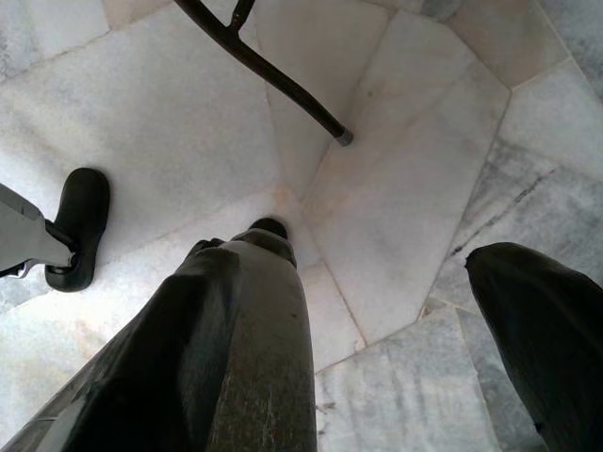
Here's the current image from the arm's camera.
Taking depth into account, the surface at x=138, y=318 and the surface at x=538, y=171 are 70.2 cm apart.
From the lens, the surface at x=138, y=318 is about 6.8 cm away.
In camera coordinates, the surface at x=586, y=246 has a depth of 62.9 cm.
Looking through the camera, the surface at x=38, y=108 is about 58.4 cm away.
The range from the camera to the surface at x=538, y=171 is 62.3 cm.
The surface at x=28, y=350 and the surface at x=38, y=108 sit about 38.5 cm from each other.
The surface at x=28, y=350 has a depth from the camera of 60.0 cm.
